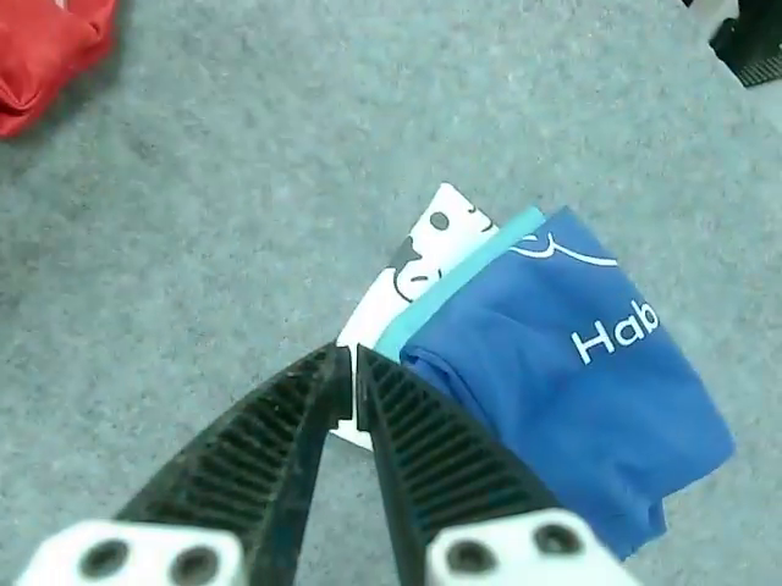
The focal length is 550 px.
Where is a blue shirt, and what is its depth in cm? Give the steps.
Position in the image: (550, 347)
Edge pixels: (476, 277), (689, 482)
Size in the image = √((689 − 476)² + (482 − 277)²) = 296 px
Physical size ≈ 14.6 cm
Distance from the camera = focal length × physical size ÷ size in the image = 550 × 14.6 ÷ 296 = 27.1 cm
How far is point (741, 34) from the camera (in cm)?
100.3
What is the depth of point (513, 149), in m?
0.33
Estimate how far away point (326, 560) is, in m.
0.30
